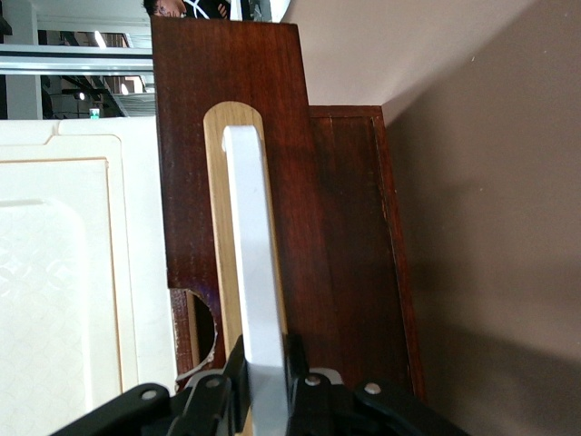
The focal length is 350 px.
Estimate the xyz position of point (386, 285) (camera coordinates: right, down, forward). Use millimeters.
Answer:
(84, 57, 317)

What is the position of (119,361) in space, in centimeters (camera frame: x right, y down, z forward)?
(-13.3, 10.6, 26.8)

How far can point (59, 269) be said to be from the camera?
0.266 m

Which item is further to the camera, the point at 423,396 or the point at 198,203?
the point at 423,396

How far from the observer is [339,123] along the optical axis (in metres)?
0.324

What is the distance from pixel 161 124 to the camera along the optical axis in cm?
17.5

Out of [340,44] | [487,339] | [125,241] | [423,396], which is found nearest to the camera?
[487,339]

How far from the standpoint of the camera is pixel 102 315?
26.9 cm

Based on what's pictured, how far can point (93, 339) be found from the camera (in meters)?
0.266

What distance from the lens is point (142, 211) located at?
283 millimetres

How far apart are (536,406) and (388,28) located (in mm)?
300

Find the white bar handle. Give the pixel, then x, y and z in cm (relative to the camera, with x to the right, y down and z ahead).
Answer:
[256,292], at (-1.5, 2.8, 14.2)

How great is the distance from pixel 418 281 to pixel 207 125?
0.733 ft

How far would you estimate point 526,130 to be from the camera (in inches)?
7.38

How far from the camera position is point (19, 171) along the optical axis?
0.874 feet

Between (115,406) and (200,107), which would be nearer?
(115,406)

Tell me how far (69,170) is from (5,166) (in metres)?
0.043

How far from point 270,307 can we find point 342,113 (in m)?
0.234
